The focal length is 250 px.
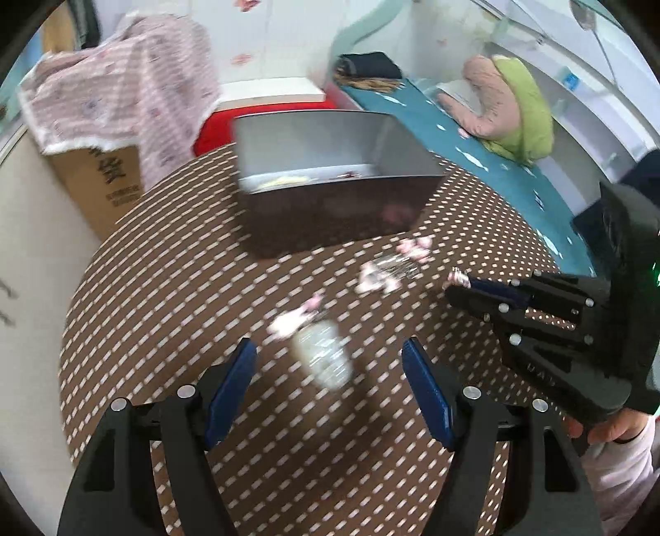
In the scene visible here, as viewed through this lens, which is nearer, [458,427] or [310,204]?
[458,427]

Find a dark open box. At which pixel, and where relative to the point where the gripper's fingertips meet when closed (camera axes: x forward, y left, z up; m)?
[330,215], offset (0.033, 0.000, 0.075)

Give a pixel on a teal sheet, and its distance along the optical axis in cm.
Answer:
(474,165), 90.9 cm

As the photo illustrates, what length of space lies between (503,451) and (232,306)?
0.25m

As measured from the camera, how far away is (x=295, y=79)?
1.11m

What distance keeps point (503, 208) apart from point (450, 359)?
242 mm

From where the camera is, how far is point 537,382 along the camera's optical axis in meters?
0.09

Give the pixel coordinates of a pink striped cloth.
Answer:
(124, 95)

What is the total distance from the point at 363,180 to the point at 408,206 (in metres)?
0.06

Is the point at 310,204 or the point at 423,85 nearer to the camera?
the point at 310,204

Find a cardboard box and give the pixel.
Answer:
(103,186)

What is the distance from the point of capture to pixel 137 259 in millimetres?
164

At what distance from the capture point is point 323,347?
15.5cm

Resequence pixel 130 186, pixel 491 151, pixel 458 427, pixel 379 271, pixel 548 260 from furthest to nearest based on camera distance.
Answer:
pixel 491 151 → pixel 130 186 → pixel 548 260 → pixel 379 271 → pixel 458 427

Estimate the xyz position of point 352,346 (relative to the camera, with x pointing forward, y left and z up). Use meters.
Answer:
(0.165, -0.014, -0.046)

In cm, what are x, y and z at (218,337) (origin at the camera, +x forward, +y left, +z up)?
(15.2, 7.4, -4.0)

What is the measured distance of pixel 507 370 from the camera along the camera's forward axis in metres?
0.17

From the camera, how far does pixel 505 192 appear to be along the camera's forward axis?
0.86m

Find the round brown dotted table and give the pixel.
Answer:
(165, 289)

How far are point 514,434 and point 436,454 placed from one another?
0.357ft

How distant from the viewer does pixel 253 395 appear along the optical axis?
139mm

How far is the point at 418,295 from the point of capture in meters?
0.19
